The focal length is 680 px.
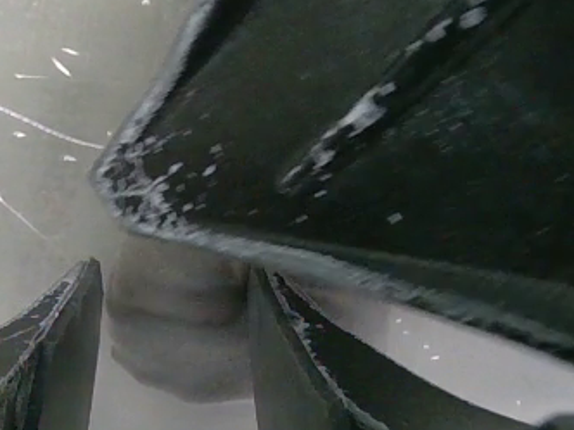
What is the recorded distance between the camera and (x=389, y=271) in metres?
0.08

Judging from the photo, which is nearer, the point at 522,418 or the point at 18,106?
the point at 18,106

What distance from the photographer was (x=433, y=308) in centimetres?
7.7

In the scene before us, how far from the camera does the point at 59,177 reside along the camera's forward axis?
0.518 feet

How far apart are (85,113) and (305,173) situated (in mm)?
91

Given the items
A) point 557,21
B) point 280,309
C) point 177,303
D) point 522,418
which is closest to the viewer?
point 557,21

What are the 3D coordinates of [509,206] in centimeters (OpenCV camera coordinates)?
(2.3, -0.1, 7.4)

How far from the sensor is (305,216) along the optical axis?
0.282ft

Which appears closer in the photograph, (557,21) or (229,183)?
(557,21)

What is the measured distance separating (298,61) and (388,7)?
12mm

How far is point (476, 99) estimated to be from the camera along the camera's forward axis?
71mm

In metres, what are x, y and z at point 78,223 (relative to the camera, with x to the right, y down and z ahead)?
(-0.051, 0.002, 0.163)

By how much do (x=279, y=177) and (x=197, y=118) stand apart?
0.044 feet

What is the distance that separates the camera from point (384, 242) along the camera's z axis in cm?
8.2

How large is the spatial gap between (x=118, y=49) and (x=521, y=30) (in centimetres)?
11.2

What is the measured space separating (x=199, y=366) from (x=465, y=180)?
0.395ft

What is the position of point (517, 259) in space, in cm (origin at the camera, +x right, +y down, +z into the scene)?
(2.4, 0.5, 7.6)

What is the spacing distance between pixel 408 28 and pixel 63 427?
0.07 metres

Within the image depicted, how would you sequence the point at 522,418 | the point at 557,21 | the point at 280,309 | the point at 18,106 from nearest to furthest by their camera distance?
the point at 557,21 → the point at 280,309 → the point at 18,106 → the point at 522,418

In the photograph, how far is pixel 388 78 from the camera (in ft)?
0.24

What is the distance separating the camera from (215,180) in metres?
0.09

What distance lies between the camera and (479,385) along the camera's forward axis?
227 millimetres

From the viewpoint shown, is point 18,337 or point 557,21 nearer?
point 557,21
